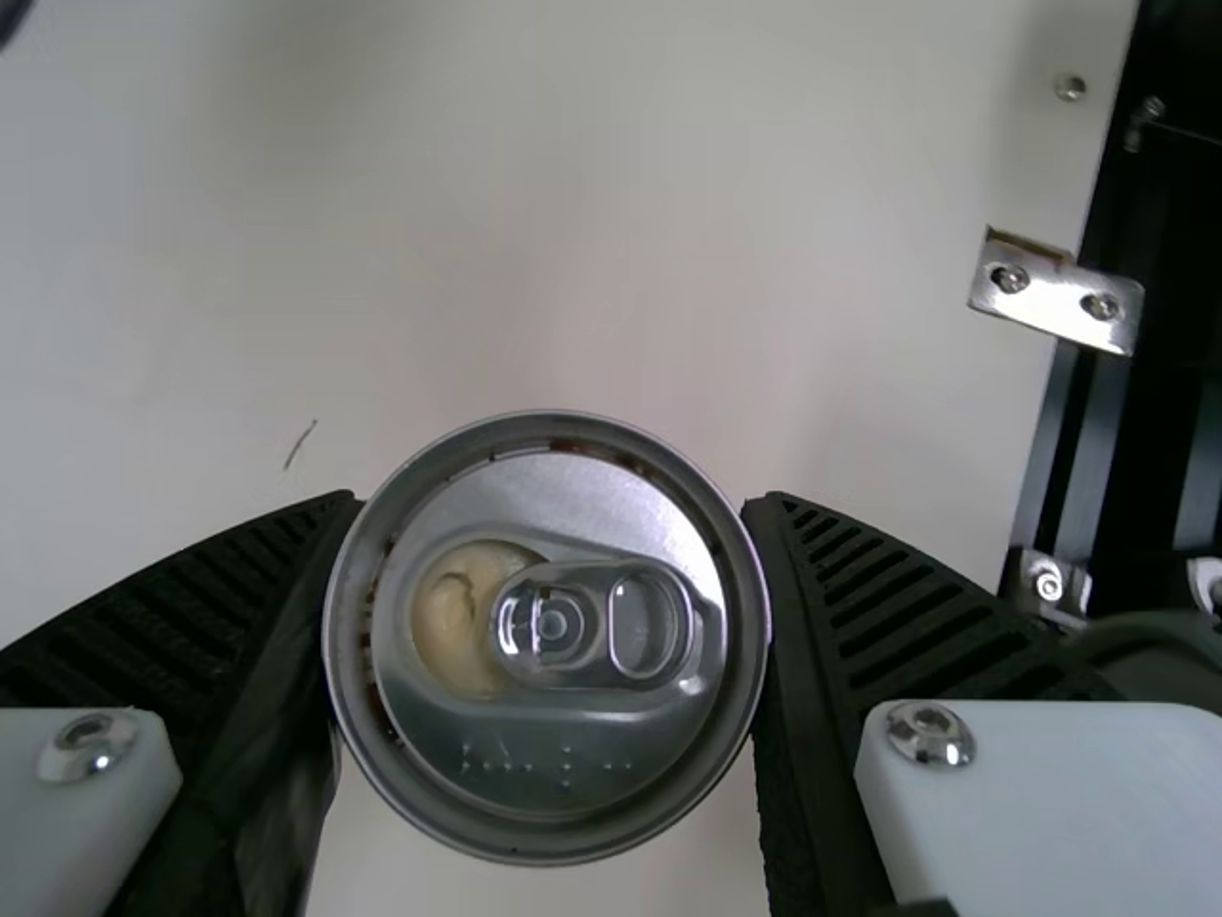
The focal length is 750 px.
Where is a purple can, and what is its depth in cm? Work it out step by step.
Position in the image: (545, 776)
Edge pixels: (522, 865), (568, 412)
Span in the image = √((568 - 522)² + (865 - 412)²) = 455 px
Physical span ≈ 5.9 cm
Depth = focal length × physical span / span in the image = 750 × 5.9 / 455 = 9.7 cm
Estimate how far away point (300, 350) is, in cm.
30.3
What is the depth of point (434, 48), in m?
0.33
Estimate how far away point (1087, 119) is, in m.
0.33
